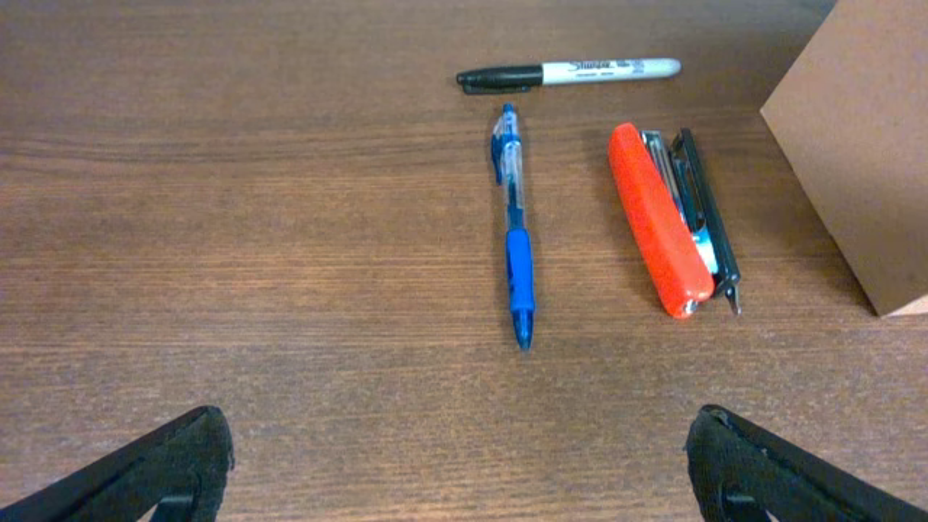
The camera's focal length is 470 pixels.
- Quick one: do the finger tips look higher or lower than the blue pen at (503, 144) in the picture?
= Lower.
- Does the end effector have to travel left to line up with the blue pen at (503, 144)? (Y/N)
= N.
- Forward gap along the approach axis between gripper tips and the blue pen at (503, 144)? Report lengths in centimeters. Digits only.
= 18.3
